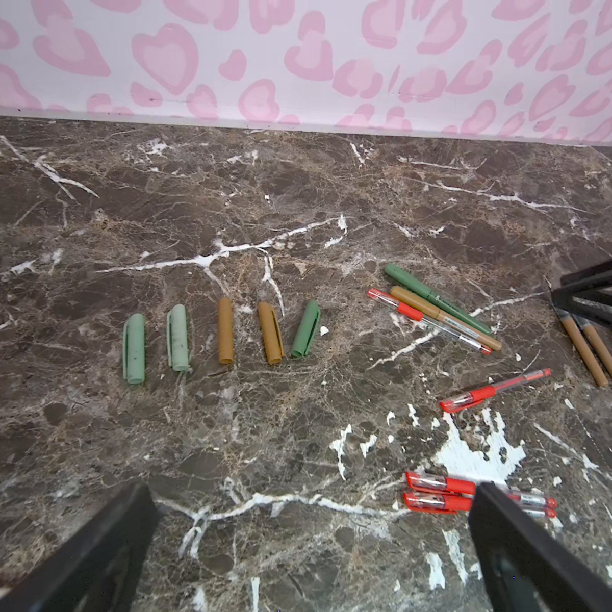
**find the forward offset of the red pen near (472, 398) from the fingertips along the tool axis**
The red pen near (472, 398): 0.207 m.

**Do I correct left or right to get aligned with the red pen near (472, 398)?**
Hmm, right.

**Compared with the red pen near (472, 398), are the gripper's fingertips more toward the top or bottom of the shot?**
The gripper's fingertips are closer to the bottom edge than the red pen near (472, 398).

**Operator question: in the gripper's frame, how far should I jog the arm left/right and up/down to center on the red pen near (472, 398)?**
The gripper should go 0.165 m right and 0.148 m down.

